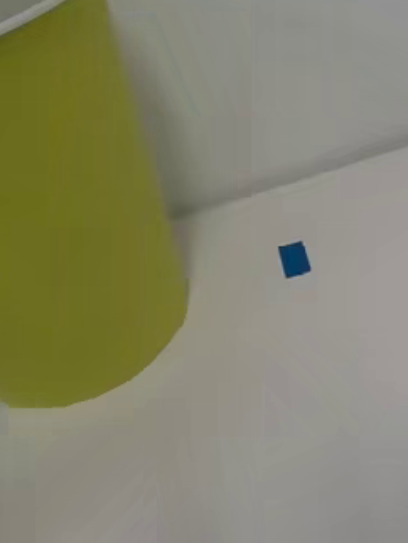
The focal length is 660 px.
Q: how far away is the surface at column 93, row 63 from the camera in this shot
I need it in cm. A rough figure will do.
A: 33 cm
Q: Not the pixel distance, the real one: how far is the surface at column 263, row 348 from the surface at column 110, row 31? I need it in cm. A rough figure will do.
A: 21 cm
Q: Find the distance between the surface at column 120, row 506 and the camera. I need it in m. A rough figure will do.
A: 0.35 m
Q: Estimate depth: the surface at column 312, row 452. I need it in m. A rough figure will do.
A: 0.34 m
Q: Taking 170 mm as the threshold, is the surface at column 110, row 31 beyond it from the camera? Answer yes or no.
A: yes
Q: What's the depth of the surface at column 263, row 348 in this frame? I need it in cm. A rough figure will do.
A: 41 cm
